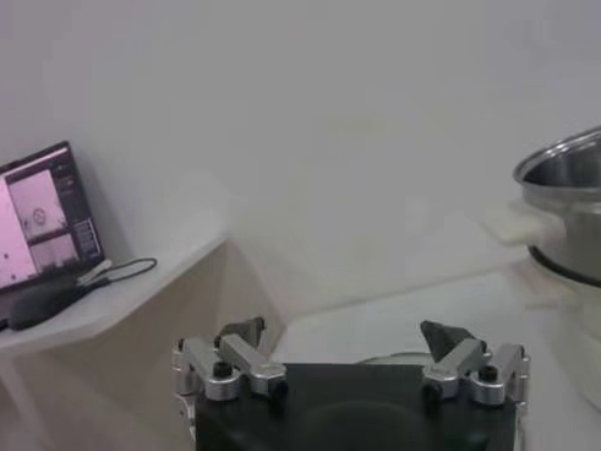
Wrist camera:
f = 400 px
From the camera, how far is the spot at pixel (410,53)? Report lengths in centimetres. 63.1 centimetres
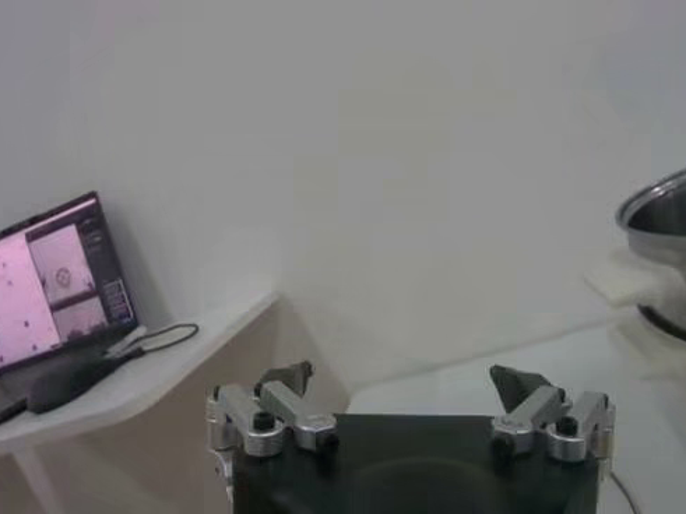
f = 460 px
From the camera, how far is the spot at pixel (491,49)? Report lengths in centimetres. 61.3 centimetres
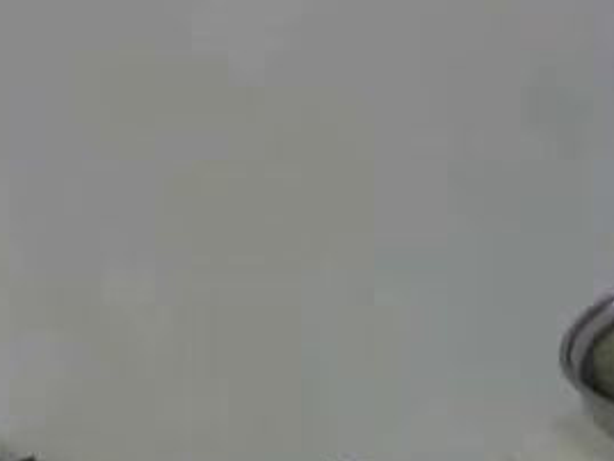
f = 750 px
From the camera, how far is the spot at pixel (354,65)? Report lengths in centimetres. 67.8 centimetres
